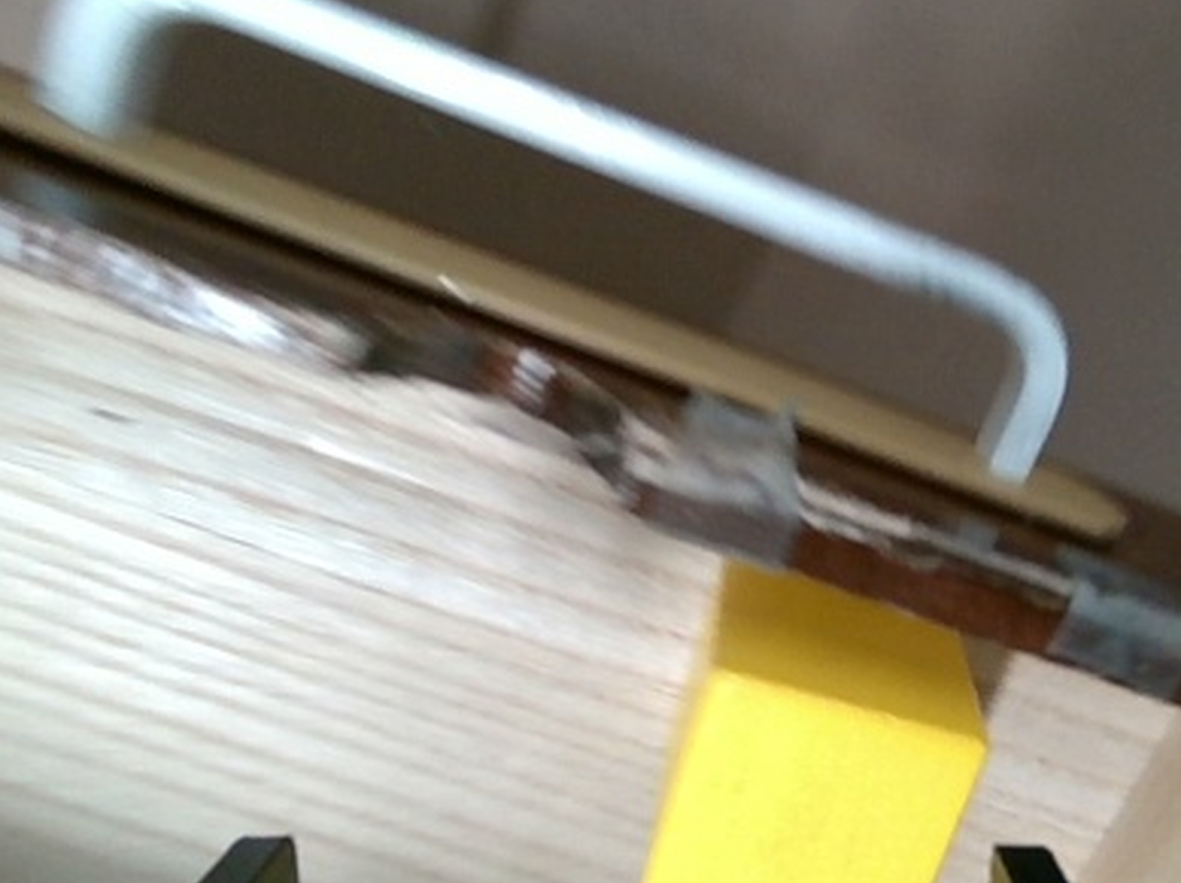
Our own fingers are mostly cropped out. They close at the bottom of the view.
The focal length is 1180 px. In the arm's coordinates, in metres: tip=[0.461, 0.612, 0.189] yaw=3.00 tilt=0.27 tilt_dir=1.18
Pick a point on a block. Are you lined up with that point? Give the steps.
Block: pixel (836, 744)
Where the gripper would land: (687, 684)
Offset right in the image ≈ 0.027 m
Offset up in the image ≈ -0.005 m
Image right, in the arm's axes = (cos(yaw), sin(yaw)) = (cos(3.00), sin(3.00)) = (-0.990, 0.141)
Image up, in the arm's axes = (-sin(yaw), cos(yaw)) = (-0.141, -0.990)
Move = offset right × image right + offset up × image up = 0.027 × (-0.990, 0.141) + (-0.005) × (-0.141, -0.990) = (-0.026, 0.009) m
New position = tip + move = (0.461, 0.612) + (-0.026, 0.009) = (0.435, 0.621) m
Distance to move = √((-0.026)² + 0.009²) = 0.028 m
Lined up (within 0.02 m)? 0.028 ≥ 0.02, so no
